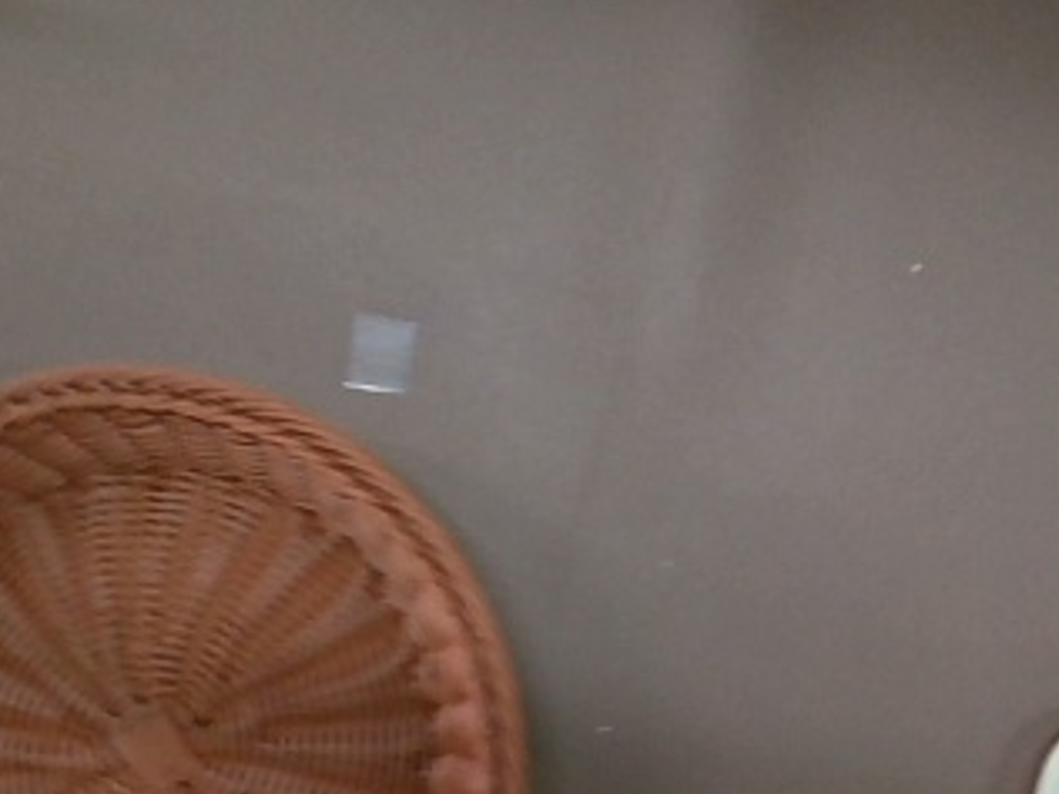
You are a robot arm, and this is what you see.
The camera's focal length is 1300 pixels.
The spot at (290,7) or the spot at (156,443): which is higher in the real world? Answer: the spot at (156,443)
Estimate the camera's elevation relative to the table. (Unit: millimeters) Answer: 528 millimetres
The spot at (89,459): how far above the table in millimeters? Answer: 26 millimetres
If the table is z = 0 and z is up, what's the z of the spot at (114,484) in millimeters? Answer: 16 millimetres
